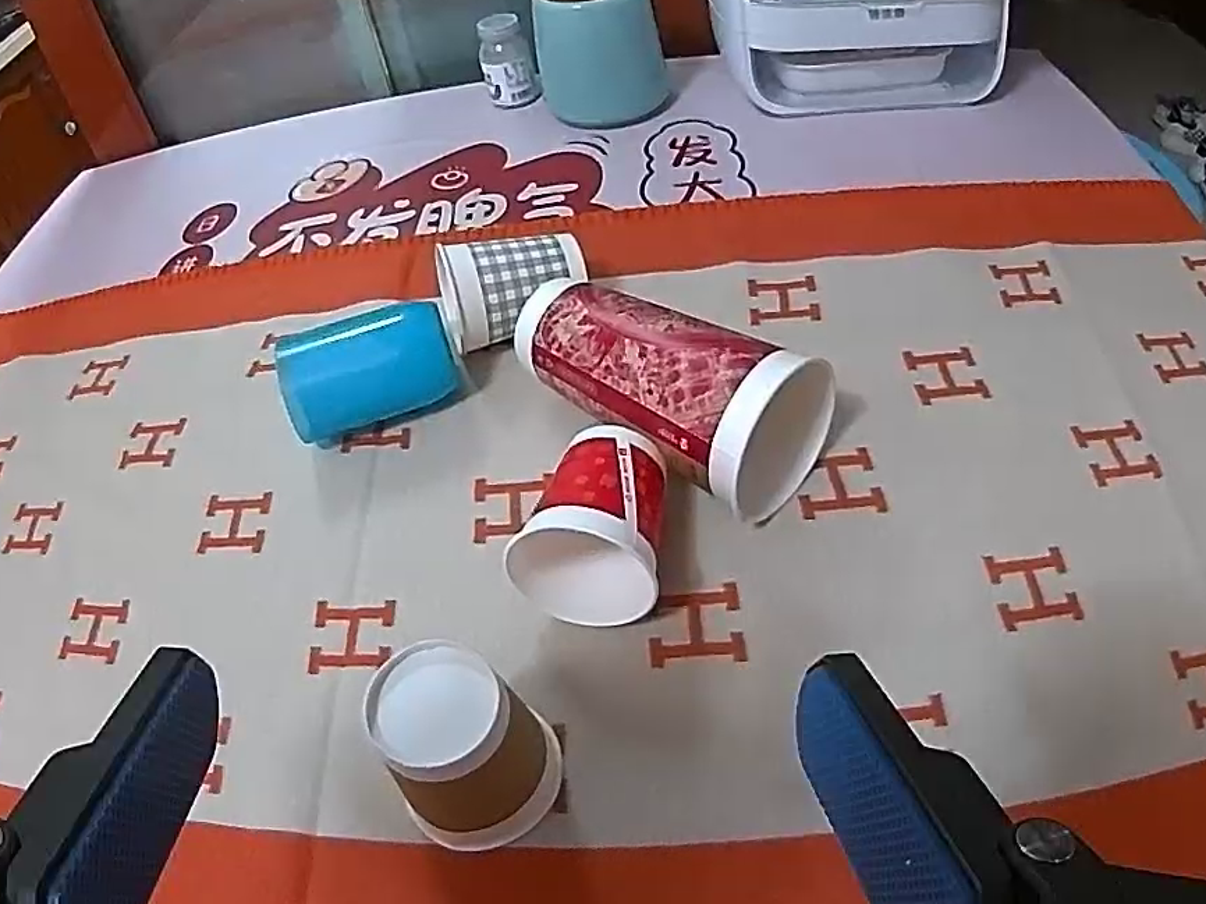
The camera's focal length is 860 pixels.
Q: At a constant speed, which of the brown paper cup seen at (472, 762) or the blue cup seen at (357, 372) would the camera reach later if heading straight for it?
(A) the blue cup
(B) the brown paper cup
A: A
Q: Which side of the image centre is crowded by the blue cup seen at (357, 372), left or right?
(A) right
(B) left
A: B
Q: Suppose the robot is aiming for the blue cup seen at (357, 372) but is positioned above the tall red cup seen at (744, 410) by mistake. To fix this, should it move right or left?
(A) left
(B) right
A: A
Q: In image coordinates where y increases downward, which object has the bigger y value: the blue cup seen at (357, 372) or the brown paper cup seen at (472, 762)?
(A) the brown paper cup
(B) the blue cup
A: A
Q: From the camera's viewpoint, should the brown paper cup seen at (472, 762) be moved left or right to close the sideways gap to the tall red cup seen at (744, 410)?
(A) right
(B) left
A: A
